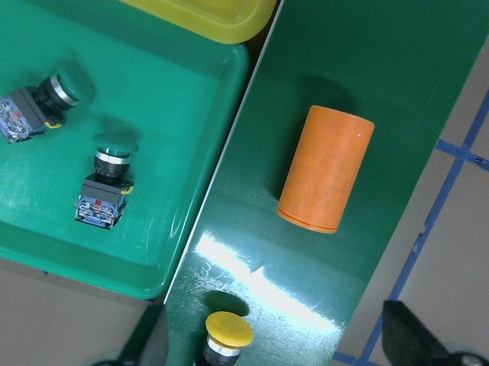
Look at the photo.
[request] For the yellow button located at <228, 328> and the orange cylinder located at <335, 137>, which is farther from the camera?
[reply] Farther: the yellow button
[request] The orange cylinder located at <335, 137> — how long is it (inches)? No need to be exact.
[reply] Around 3 in, longest side.
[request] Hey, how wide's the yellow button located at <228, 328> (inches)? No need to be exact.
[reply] Around 1 in, I'd say.
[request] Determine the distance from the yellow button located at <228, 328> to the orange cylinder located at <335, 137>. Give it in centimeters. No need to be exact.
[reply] Roughly 17 cm in a straight line.
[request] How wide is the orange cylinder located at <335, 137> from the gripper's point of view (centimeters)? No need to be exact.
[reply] I'd estimate 4 cm.
